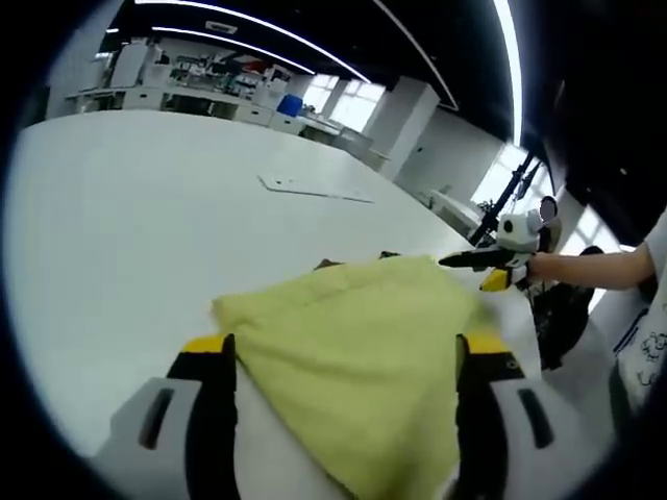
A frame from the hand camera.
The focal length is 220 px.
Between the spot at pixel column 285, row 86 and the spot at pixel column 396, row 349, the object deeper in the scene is the spot at pixel column 285, row 86.
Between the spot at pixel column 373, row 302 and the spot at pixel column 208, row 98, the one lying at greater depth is the spot at pixel column 208, row 98.
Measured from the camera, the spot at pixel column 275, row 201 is 31.3 centimetres away.
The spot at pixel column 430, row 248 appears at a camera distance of 47.1 centimetres.
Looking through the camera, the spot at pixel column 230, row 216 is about 23.4 centimetres away.
